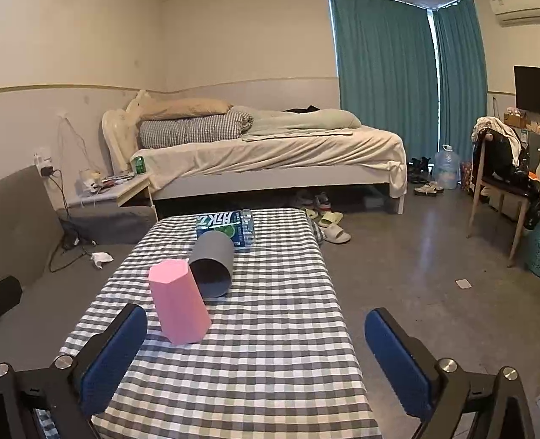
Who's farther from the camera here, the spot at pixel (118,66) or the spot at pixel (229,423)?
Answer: the spot at pixel (118,66)
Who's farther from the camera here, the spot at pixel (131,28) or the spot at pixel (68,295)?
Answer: the spot at pixel (131,28)
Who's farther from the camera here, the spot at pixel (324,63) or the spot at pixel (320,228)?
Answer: the spot at pixel (324,63)
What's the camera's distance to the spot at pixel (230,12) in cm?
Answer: 249 cm
